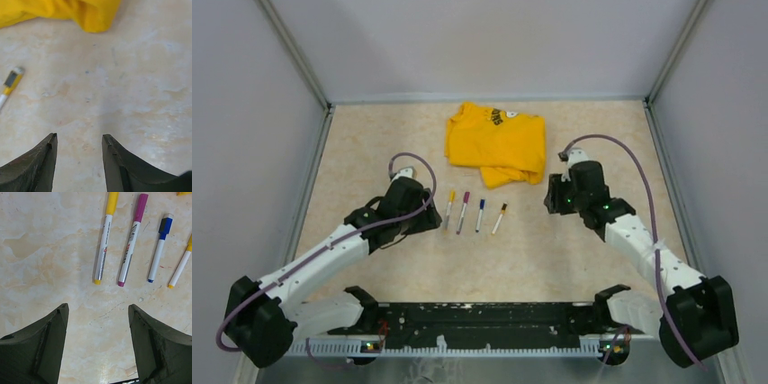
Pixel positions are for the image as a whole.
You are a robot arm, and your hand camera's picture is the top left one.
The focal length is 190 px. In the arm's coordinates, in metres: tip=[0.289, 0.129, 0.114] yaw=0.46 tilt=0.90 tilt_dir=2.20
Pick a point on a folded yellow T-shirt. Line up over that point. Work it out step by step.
Folded yellow T-shirt: at (55, 5)
Where the gripper would land: (97, 124)
Offset right in the picture ≈ -0.044 m
Offset up in the picture ≈ 0.138 m
Picture right, in the arm's axes = (cos(yaw), sin(yaw)) = (cos(0.46), sin(0.46)) = (0.896, 0.444)
Picture up, in the arm's axes = (-sin(yaw), cos(yaw)) = (-0.444, 0.896)
Move = offset right × picture right + offset up × picture up = -0.044 × (0.896, 0.444) + 0.138 × (-0.444, 0.896) = (-0.101, 0.104) m
New position = tip + move = (0.289, 0.129) + (-0.101, 0.104) = (0.188, 0.233) m
Distance to move = √((-0.101)² + 0.104²) = 0.145 m
Lined up before the move (within 0.02 m)? 0.145 ≥ 0.02, so no
